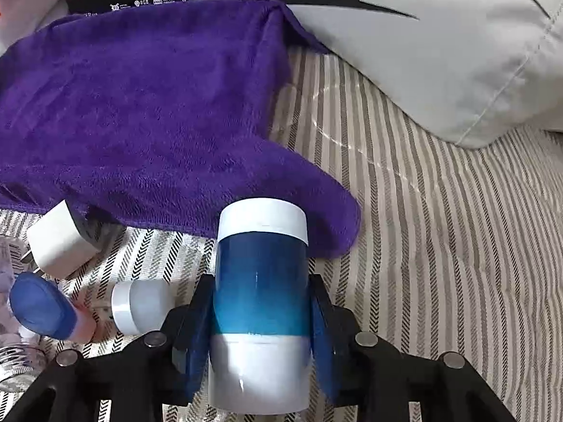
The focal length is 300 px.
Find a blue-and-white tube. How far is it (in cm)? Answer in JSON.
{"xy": [262, 299], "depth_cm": 9.0}
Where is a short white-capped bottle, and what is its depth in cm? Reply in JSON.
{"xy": [141, 307], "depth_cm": 10.3}
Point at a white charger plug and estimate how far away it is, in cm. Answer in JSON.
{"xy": [61, 241], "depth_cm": 11.3}
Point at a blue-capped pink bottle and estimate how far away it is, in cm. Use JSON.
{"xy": [49, 309], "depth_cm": 9.0}
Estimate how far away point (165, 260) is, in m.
0.134
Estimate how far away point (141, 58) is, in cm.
22.2
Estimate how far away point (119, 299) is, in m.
0.104
